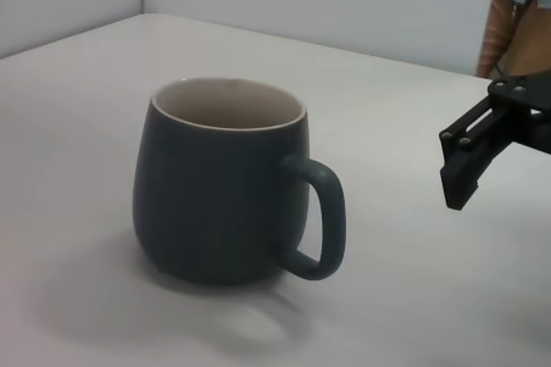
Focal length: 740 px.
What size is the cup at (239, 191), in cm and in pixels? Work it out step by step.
Physical size ≈ 10.9 cm
Edge pixels: (239, 79), (239, 283)
Apparent size = 283 - 79 = 204 px
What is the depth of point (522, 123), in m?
0.322
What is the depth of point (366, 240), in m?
0.437
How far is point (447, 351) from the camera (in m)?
0.350
